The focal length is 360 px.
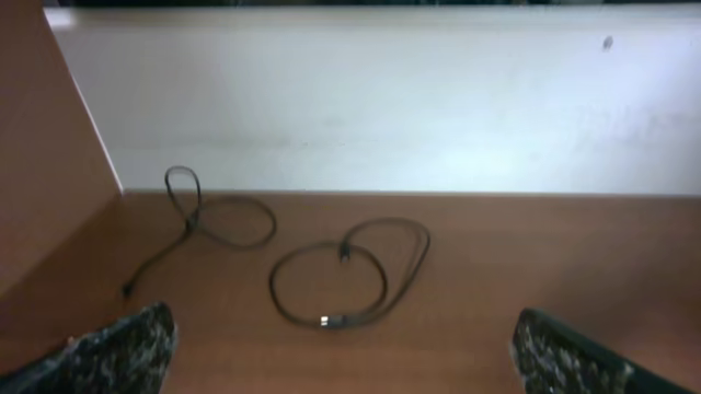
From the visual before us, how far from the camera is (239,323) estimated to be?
0.518 m

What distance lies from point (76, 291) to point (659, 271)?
98.3 cm

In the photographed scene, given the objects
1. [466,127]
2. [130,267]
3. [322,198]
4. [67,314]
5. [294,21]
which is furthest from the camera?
[322,198]

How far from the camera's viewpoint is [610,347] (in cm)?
48.2

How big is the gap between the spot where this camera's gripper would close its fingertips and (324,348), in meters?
0.425

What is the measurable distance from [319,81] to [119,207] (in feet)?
1.721

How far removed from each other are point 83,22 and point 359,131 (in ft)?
1.885

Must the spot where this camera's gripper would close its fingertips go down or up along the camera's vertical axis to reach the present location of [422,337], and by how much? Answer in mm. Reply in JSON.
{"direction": "down", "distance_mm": 163}

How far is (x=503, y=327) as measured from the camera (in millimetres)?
511

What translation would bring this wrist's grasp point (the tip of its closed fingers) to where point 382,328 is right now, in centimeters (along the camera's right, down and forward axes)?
(4.6, 15.5, 41.6)

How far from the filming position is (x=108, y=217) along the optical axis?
755 millimetres

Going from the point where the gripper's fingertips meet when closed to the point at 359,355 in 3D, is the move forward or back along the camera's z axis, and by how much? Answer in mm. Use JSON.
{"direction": "forward", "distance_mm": 379}

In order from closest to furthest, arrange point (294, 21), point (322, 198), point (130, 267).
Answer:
point (130, 267) < point (294, 21) < point (322, 198)

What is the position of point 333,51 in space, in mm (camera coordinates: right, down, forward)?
(-35, -285, 692)

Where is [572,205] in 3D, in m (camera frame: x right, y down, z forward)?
(0.500, 0.017, 0.799)

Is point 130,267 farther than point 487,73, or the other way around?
point 487,73

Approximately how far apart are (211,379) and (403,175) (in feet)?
1.831

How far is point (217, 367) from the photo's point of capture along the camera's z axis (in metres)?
0.458

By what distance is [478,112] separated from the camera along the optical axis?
0.747 meters

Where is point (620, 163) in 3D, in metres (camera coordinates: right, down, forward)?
(0.611, -0.078, 0.799)

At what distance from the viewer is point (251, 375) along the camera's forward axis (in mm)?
448

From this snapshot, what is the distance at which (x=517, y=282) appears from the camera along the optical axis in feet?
1.933

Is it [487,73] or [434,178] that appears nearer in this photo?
[487,73]

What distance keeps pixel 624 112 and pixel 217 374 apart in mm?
897

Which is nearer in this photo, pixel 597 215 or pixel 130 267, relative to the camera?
pixel 130 267

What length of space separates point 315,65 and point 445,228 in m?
0.418

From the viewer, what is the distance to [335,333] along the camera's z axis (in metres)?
0.505
